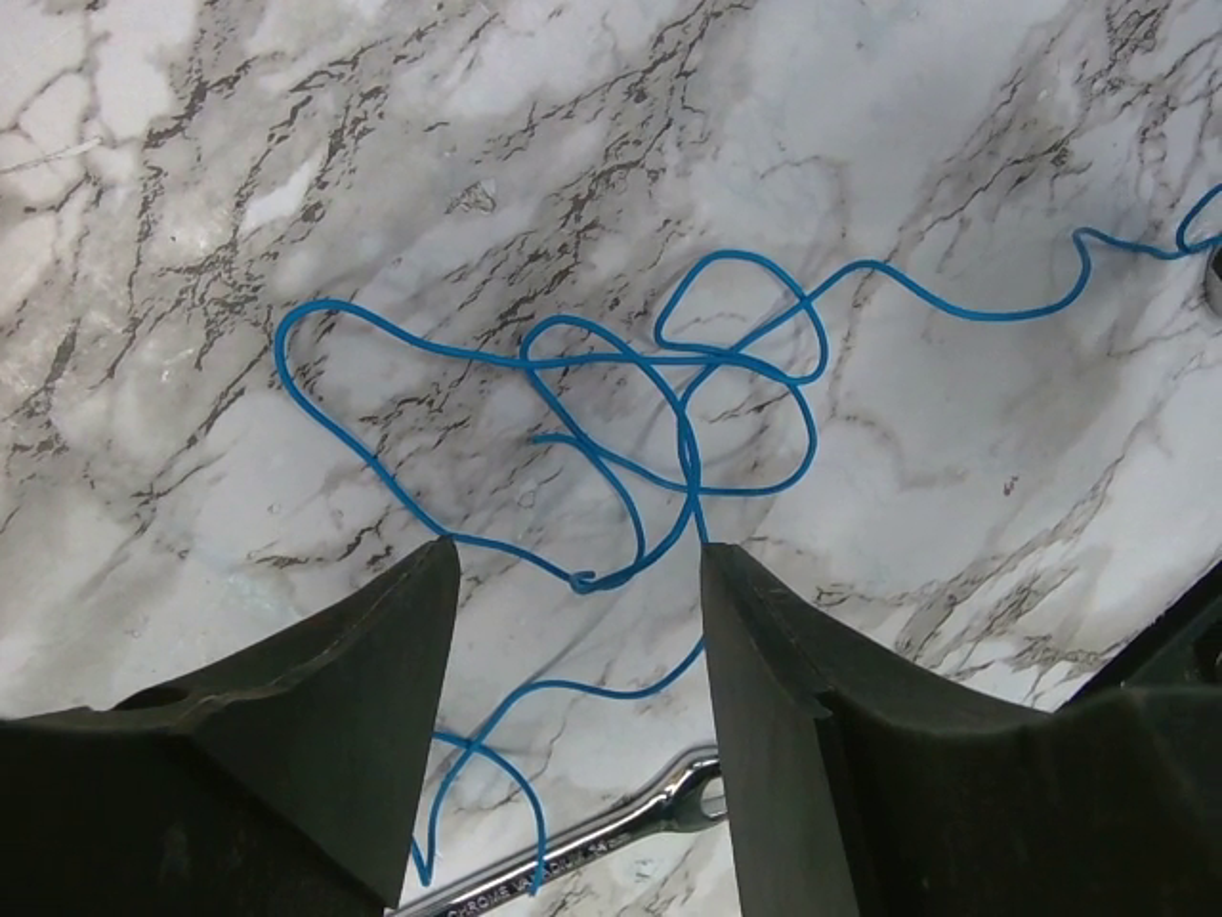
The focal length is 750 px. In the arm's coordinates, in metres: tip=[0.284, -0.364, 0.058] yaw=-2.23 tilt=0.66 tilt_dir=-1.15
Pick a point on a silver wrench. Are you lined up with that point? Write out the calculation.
Silver wrench: pixel (684, 801)
Going straight down, the gripper lands at: (536, 499)
Error right in the image ~ 0.043 m
Error up in the image ~ -0.106 m
Image right, in the arm's axes = (cos(yaw), sin(yaw)) = (cos(-2.23), sin(-2.23)) = (-0.612, -0.790)
Image up, in the arm's axes = (-sin(yaw), cos(yaw)) = (0.790, -0.612)
Move = error right * image right + error up * image up = 0.043 * (-0.612, -0.790) + (-0.106) * (0.790, -0.612) = (-0.110, 0.031) m
New position = tip + move = (0.284, -0.364) + (-0.110, 0.031) = (0.174, -0.333) m
Length of the move = sqrt((-0.110)**2 + 0.031**2) = 0.114 m
Lined up (within 0.02 m)? 0.114 >= 0.02, so no
